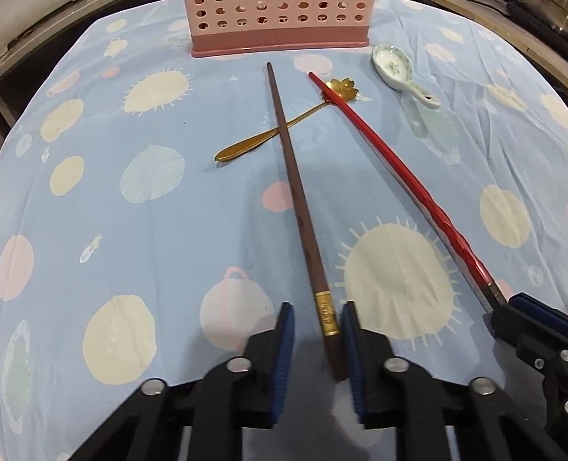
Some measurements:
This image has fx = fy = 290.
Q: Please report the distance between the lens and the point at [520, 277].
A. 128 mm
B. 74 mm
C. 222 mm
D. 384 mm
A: A
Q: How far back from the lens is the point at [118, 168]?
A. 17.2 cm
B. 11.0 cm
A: A
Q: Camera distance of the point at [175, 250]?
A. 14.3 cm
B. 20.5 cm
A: A
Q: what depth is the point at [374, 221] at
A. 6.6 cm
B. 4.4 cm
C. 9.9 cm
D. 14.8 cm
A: D
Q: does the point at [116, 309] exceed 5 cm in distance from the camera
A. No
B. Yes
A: B
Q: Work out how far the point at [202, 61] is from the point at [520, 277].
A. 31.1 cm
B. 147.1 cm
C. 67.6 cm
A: A
